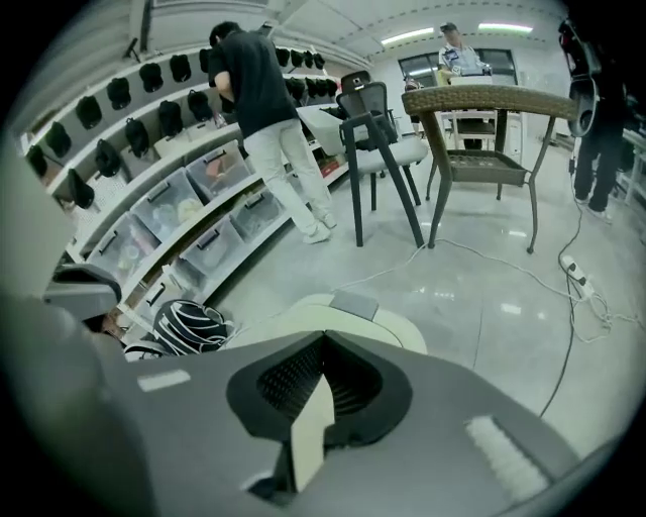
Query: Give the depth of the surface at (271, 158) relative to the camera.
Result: The surface at (271, 158) sits about 76.7 centimeters away.
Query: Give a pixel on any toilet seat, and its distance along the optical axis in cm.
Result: The camera can't see the toilet seat from here.
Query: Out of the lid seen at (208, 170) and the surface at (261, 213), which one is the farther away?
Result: It would be the surface at (261, 213).
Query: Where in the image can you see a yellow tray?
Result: I can't answer that: there isn't a yellow tray in the photo.
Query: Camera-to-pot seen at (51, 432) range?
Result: This photo doesn't show any pot.
